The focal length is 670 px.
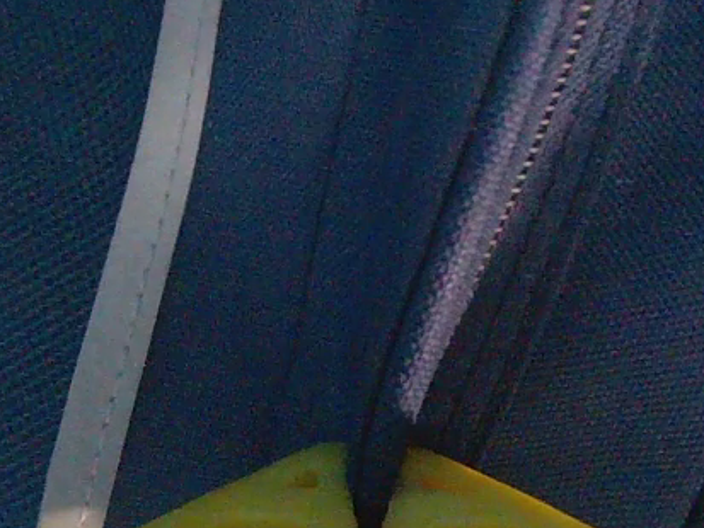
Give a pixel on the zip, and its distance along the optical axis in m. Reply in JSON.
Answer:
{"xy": [549, 114], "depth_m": 0.080}

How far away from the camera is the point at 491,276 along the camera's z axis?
3.46 inches

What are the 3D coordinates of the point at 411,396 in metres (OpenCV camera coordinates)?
(0.007, 0.015, 0.077)

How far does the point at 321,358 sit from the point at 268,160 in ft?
0.10

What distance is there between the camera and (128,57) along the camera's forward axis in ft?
0.37

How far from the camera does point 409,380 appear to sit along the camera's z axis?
0.253ft

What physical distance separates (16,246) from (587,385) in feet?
0.31

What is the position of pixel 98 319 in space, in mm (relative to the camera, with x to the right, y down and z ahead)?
(-40, 9, 106)

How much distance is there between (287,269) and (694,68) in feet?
0.23

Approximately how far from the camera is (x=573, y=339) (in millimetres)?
98

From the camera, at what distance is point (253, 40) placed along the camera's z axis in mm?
105

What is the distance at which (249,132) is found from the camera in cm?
10.5

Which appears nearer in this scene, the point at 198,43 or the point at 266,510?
the point at 266,510

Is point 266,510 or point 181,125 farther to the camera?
point 181,125

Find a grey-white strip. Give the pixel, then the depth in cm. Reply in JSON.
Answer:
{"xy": [150, 212], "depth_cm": 10.6}

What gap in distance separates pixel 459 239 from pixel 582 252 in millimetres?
30

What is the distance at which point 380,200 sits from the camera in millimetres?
92

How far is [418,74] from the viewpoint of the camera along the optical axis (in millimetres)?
88
